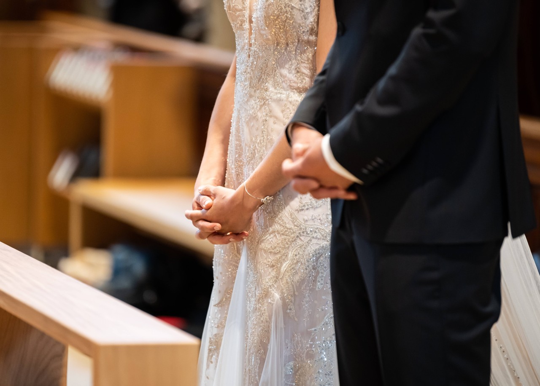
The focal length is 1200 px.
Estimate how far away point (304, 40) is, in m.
2.170
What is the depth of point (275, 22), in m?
2.156
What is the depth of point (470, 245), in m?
1.756
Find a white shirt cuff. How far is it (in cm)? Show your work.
Location: (335, 162)
Edge pixels: (321, 142), (360, 184)
Apparent size = √((360 - 321)² + (184 - 142)²) = 57 px
Actual size ≈ 8.5 cm
Depth = focal length · actual size / apparent size = 1200 · 8.5 / 57 = 178.9 cm
